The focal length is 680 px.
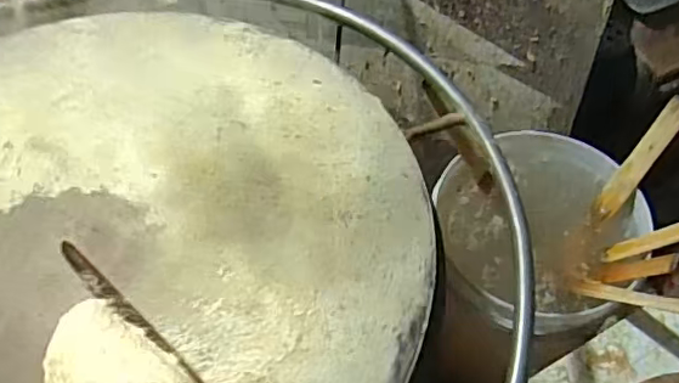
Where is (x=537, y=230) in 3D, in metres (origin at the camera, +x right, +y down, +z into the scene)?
(0.280, 0.055, 0.937)

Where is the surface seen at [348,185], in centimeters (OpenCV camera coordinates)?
(0.9, -0.5, 66.6)

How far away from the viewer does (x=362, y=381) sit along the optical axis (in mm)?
550

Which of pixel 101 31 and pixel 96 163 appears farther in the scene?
pixel 101 31

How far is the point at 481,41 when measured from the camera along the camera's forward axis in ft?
3.320

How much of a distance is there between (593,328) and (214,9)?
0.738 m

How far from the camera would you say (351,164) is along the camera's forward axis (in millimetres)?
682

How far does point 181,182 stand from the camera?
0.679 metres

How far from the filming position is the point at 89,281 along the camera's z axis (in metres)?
0.608

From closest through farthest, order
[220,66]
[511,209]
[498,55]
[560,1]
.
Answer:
1. [511,209]
2. [220,66]
3. [560,1]
4. [498,55]

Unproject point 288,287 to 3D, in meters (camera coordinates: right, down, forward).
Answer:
(-0.044, 0.085, 0.602)

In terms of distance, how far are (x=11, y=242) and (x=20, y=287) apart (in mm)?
52

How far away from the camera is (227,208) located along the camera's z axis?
25.93 inches

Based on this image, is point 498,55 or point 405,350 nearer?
point 405,350

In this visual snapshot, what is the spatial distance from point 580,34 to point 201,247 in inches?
24.88

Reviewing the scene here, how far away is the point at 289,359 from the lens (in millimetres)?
565

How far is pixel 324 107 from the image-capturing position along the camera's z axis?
729mm

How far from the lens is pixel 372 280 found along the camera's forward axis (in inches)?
23.81

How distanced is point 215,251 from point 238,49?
273mm

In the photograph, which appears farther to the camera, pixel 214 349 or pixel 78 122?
pixel 78 122

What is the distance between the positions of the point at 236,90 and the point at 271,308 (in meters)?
0.266

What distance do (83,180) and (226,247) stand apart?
16.7 centimetres

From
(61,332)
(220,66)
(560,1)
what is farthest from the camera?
(560,1)
